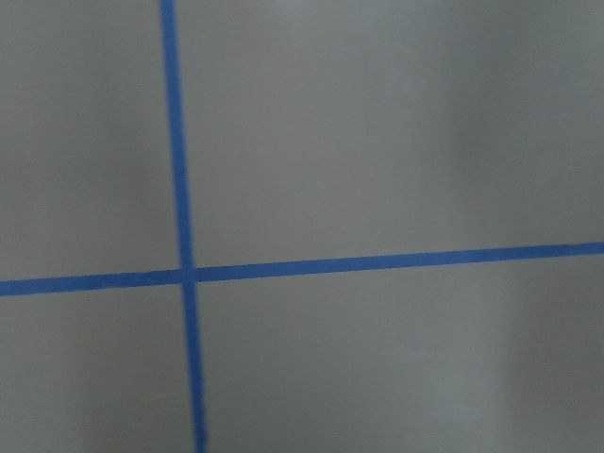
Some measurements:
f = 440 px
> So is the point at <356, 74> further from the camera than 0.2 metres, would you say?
Yep.
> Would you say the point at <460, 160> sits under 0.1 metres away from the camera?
Nope.
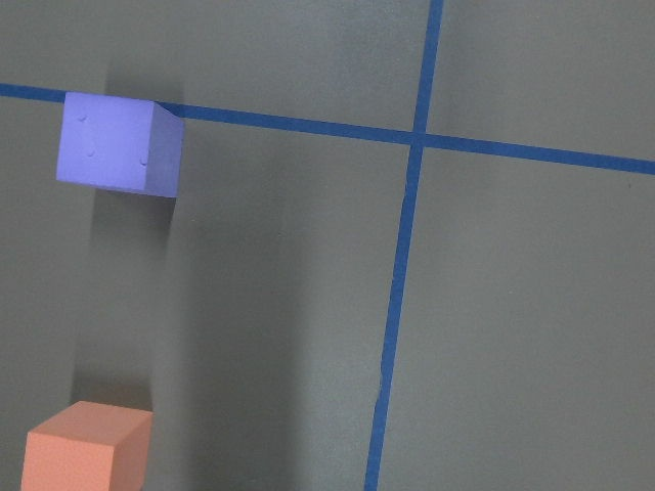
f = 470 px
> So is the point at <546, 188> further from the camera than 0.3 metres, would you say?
Yep.
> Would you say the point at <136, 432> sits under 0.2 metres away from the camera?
Nope.
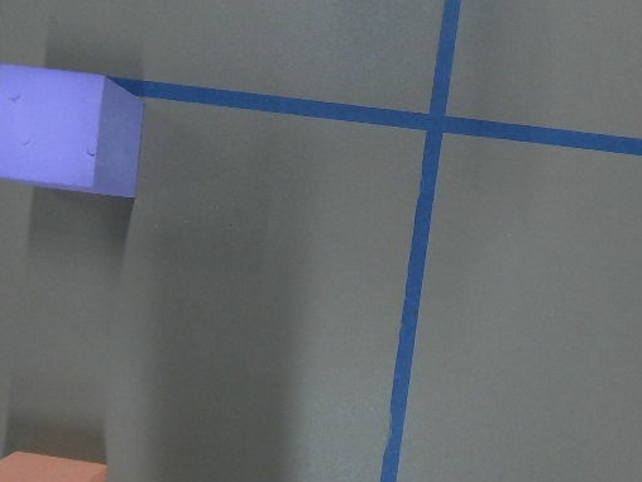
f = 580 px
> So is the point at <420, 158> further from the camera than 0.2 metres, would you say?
Yep.
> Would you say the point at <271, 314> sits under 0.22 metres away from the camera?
Nope.
